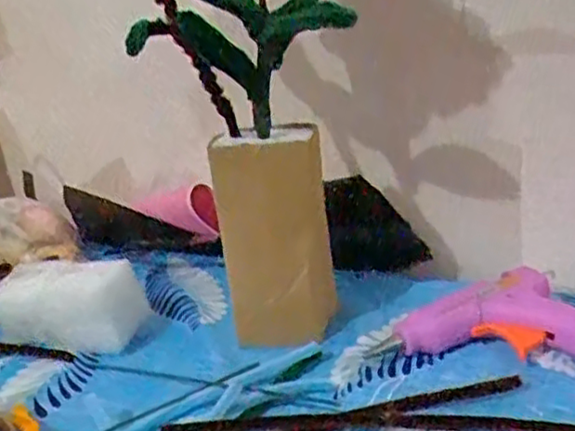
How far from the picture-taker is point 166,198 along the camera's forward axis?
0.690m

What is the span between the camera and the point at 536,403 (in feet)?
1.151

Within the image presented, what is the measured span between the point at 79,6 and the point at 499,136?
0.392m

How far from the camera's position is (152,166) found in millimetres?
678

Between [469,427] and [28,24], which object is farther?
[28,24]

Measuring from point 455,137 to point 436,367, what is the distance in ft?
0.574

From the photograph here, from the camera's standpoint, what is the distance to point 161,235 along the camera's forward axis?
61.3cm

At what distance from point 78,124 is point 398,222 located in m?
0.359

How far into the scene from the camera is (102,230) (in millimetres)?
628

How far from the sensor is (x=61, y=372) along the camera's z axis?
0.464 metres

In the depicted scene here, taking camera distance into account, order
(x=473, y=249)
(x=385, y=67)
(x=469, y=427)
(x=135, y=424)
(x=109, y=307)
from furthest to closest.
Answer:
(x=385, y=67) > (x=473, y=249) > (x=109, y=307) > (x=135, y=424) > (x=469, y=427)

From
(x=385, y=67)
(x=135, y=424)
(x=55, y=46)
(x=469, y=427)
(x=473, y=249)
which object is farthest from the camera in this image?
(x=55, y=46)

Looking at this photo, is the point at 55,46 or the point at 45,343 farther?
the point at 55,46

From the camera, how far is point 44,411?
0.426m

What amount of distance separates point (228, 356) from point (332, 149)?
0.202 meters

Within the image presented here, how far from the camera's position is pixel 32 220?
23.91 inches

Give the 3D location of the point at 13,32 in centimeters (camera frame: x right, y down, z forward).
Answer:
(-27.5, -18.3, 71.1)

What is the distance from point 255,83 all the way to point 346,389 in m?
0.187

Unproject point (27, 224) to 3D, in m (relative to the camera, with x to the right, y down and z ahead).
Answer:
(-0.222, 0.008, 0.605)

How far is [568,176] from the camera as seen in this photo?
481 mm

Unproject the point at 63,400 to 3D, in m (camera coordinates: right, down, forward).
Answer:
(-0.137, 0.114, 0.434)

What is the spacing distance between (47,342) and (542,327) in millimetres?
323

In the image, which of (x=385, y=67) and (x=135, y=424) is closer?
(x=135, y=424)
